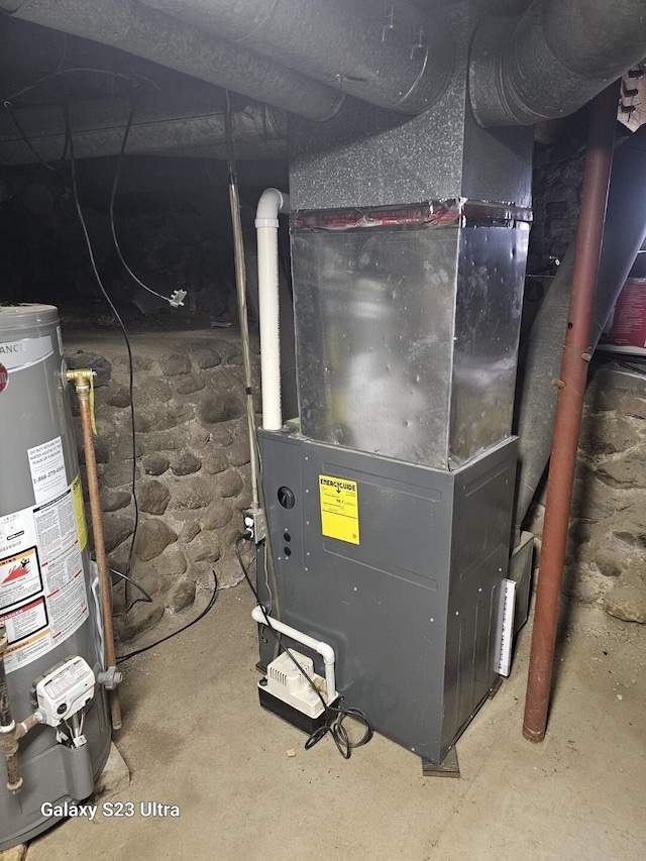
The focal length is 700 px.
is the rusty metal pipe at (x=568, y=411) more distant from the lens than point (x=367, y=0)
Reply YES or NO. YES
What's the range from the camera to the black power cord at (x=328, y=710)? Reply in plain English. The depth is 2.04 m.
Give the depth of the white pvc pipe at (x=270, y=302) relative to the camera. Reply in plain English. Approximately 1.93 m.
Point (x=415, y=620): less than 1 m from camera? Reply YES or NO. NO
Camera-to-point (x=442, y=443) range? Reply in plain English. It's roughly 1.73 m from the lens.
